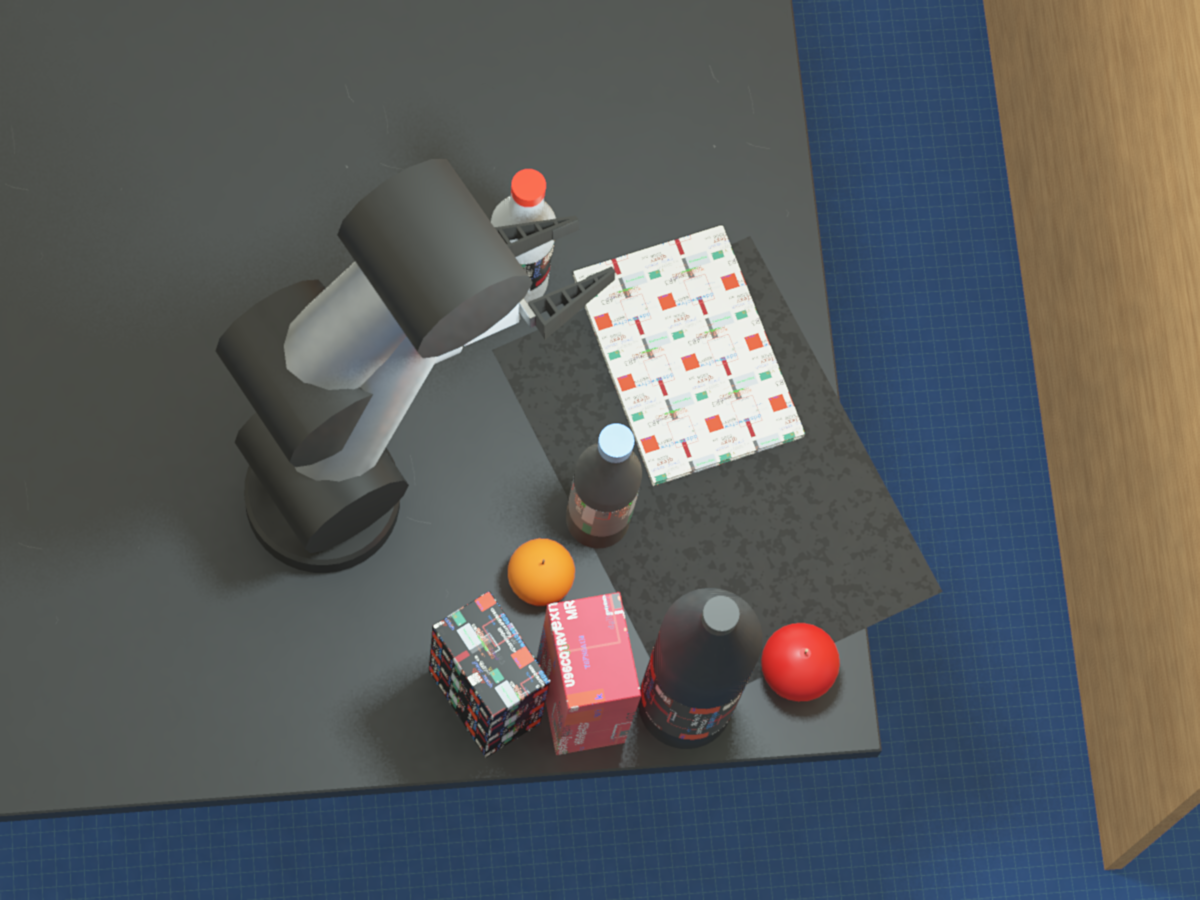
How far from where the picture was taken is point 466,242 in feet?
8.402

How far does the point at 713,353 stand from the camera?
3.083m

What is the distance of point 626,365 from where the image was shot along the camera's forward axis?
3072mm

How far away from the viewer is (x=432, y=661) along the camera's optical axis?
2.928 metres

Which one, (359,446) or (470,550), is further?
(470,550)

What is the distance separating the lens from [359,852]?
360.2cm

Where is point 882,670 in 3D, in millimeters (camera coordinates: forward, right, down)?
(3710, 323, 252)

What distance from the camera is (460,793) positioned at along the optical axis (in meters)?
3.631

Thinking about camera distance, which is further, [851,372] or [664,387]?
[851,372]

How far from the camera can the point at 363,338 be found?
2.646 meters

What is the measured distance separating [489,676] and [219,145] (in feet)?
2.099

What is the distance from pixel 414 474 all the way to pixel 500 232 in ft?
0.974

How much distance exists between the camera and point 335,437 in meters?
2.764

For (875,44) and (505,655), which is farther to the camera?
(875,44)

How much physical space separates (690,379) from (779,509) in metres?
0.150

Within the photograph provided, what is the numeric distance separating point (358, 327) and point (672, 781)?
3.778 feet

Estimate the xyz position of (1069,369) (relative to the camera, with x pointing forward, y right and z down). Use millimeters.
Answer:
(3669, 531, -91)
